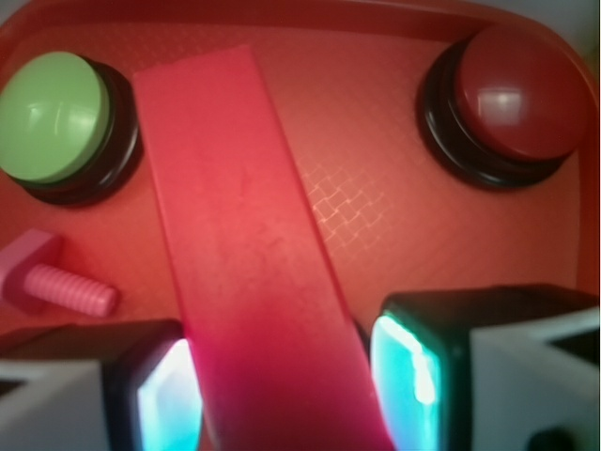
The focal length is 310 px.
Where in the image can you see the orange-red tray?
[375,197]

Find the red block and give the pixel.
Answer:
(244, 235)

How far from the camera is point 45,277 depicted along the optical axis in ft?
0.474

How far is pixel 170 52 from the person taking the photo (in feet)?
0.588

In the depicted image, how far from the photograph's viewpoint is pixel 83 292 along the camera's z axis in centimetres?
14.4

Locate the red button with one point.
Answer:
[517, 94]
